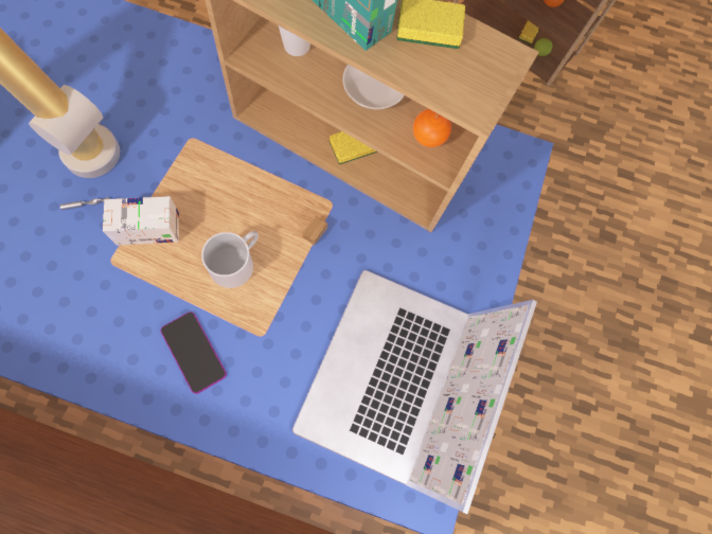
**Question:** The laptop seen at (414, 387) — depth? Give it in inches.
**Answer:** Looks like 42.0 inches.

**Question:** From the camera, how far is the spot at pixel (401, 56)? Give it in inches.
**Answer:** 32.9 inches from the camera.

**Question:** The box seen at (141, 220) is how far from the camera? Give it in inches.
**Answer:** It's about 41.3 inches away.

**Question:** Work out how far the mug seen at (229, 259) is from the box seen at (141, 220). Give it in inches.
**Answer:** Close to 7.3 inches.

**Question:** Please tell me the depth of the mug seen at (229, 259) as seen from the camera. Give it in inches.
**Answer:** It's 44.2 inches away.

